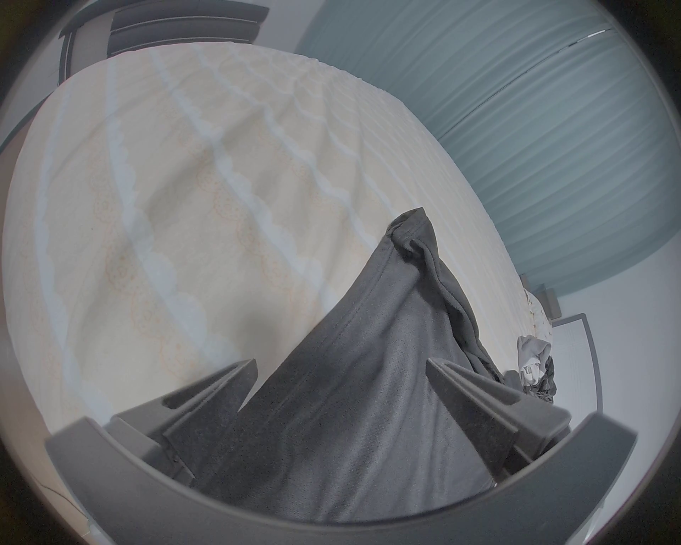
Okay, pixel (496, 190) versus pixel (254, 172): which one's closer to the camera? pixel (254, 172)
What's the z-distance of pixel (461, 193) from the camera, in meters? 0.565
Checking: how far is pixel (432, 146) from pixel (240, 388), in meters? 0.939
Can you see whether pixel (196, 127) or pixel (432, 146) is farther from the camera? pixel (432, 146)
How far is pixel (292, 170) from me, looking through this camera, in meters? 0.146
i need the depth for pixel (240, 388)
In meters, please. 0.072
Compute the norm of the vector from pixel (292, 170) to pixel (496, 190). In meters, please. 1.564
